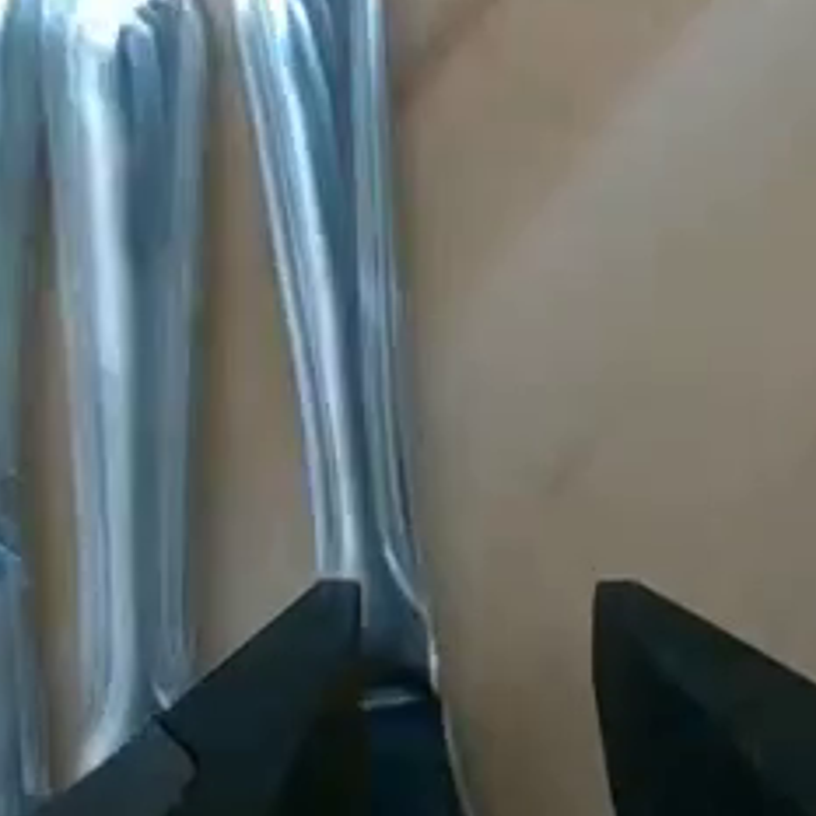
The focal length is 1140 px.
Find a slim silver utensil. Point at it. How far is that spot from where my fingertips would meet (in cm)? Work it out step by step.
Where the fingertips would meet: at (484, 625), depth ≈ 11.0 cm
Slim silver utensil: at (127, 36), depth ≈ 13.9 cm
Forward = object depth − fingertip depth = 13.9 − 11.0 = 2.9 cm
Right of the fingertips ≈ -4.1 cm
Down from the fingertips ≈ -6.7 cm
Straight-line distance = √(forward² + right² + down²) = √(2.9² + (-4.1)² + (-6.7)²) = 8.4 cm
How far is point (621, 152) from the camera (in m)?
0.13
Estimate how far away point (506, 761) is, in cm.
11.3
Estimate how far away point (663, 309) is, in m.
0.13
